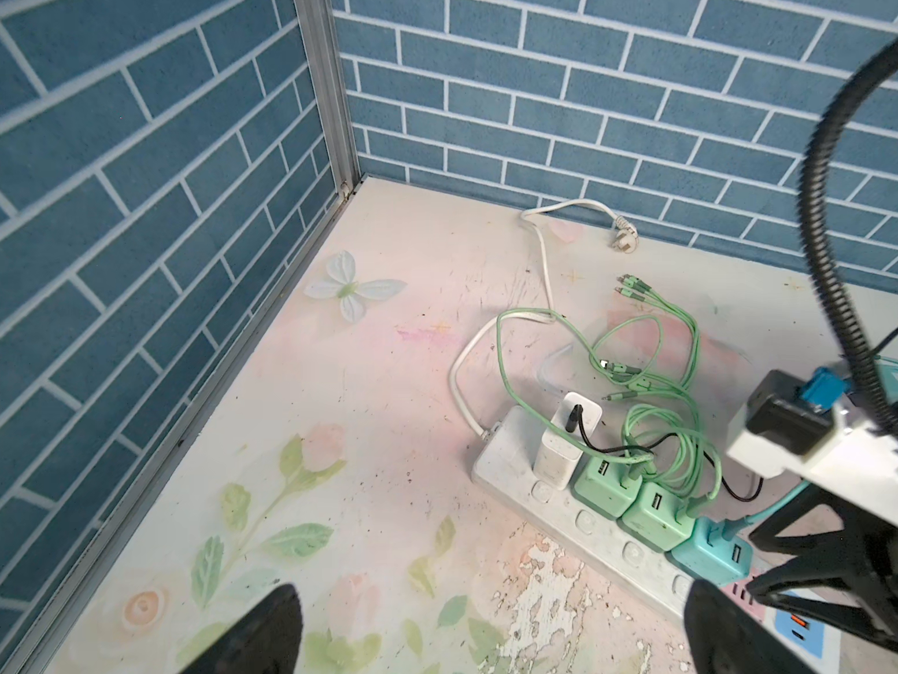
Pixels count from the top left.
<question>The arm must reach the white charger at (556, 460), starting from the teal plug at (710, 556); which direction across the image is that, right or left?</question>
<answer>left</answer>
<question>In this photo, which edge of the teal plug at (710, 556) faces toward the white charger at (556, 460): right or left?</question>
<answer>left</answer>
